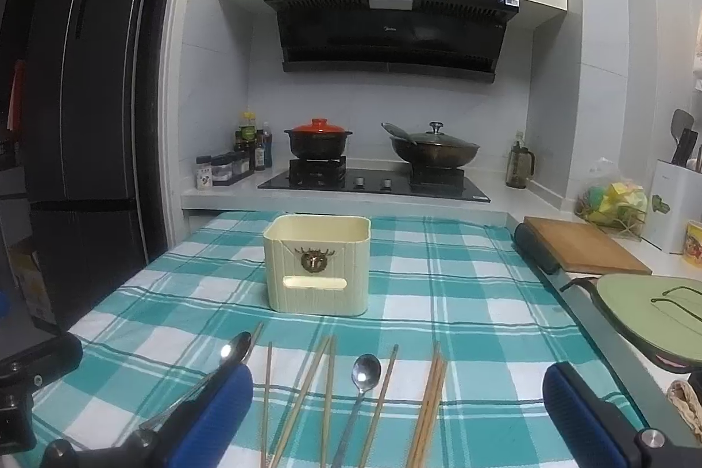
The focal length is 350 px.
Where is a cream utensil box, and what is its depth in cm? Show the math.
Location: (317, 258)
Edges: (265, 263), (368, 266)
Apparent size = sqrt((368 - 265)**2 + (266 - 263)**2) = 103 px
Physical size ~ 15.5 cm
Depth = focal length * physical size / apparent size = 350 * 15.5 / 103 = 52.7 cm
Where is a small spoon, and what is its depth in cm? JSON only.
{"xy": [365, 372], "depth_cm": 40.2}
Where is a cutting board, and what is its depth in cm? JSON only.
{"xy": [579, 245], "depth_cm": 68.4}
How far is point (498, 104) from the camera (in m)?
1.39
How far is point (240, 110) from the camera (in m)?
1.33
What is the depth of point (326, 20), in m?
1.10
